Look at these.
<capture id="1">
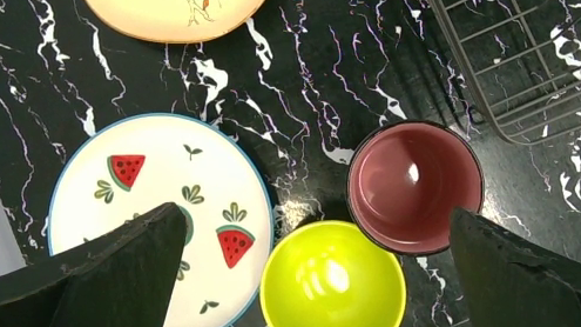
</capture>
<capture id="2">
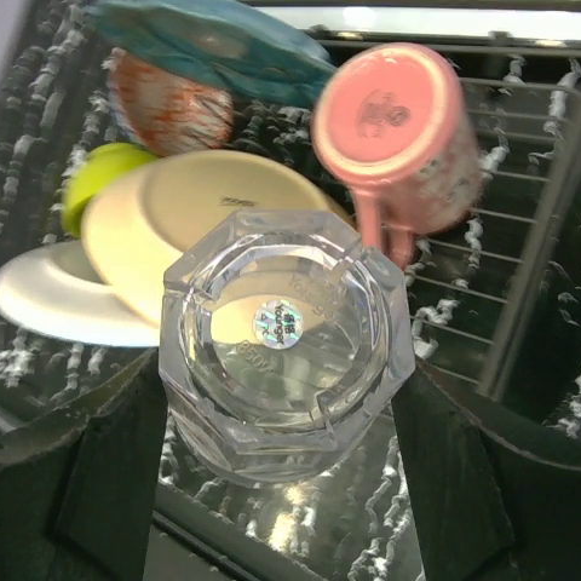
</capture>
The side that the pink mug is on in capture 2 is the right.
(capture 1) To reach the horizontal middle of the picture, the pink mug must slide left.
